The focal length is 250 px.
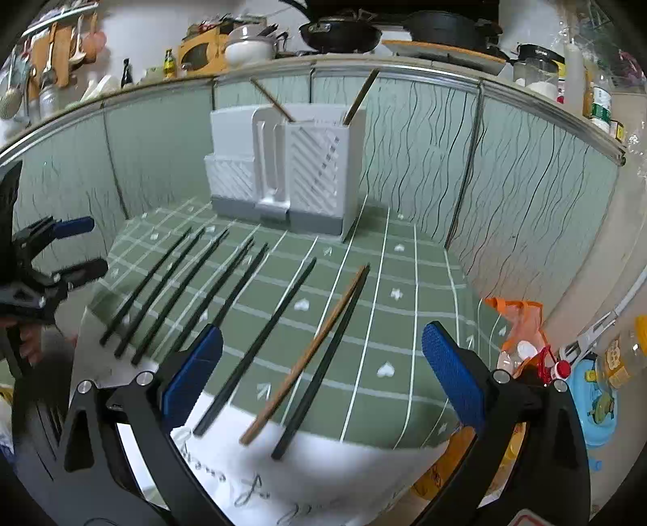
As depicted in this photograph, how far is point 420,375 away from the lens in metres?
0.195

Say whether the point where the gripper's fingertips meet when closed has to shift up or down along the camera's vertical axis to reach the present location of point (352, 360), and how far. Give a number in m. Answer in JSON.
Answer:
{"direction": "down", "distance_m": 0.056}

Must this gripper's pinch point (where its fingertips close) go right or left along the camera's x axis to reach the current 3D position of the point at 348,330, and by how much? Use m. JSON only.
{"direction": "right", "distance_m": 0.026}

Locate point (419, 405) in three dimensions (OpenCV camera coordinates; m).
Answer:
(0.084, 0.124, 0.172)

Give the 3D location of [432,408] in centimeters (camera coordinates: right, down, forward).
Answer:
(9.7, 13.1, 17.2)

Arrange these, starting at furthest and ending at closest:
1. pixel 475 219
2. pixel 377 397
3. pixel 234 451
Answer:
1. pixel 475 219
2. pixel 377 397
3. pixel 234 451

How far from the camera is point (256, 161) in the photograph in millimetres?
326

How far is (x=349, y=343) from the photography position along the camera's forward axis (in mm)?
226

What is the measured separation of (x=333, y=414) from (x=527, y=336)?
595 millimetres

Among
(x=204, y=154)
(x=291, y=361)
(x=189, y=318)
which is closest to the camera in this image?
(x=291, y=361)

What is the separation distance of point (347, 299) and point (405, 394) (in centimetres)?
12.0

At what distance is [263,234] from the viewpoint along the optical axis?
365 millimetres

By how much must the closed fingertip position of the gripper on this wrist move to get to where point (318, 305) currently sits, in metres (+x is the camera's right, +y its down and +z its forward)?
(-0.003, 0.013, 0.132)

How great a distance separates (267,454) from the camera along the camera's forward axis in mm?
139

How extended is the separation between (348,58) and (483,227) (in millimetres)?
560

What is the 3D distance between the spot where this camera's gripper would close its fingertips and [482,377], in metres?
0.084

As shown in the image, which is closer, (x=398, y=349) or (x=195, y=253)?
(x=398, y=349)

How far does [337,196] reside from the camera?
12.29 inches

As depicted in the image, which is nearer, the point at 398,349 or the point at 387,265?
the point at 398,349

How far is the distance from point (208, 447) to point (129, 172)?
2.723 feet

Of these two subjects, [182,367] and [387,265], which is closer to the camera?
[182,367]

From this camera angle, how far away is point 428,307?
258 millimetres

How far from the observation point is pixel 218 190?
1.239ft

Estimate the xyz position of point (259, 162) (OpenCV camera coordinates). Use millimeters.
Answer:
(-87, -137, 328)

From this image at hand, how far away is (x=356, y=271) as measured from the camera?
0.308 metres

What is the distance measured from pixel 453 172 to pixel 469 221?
0.132m

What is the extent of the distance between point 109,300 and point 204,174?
786 millimetres
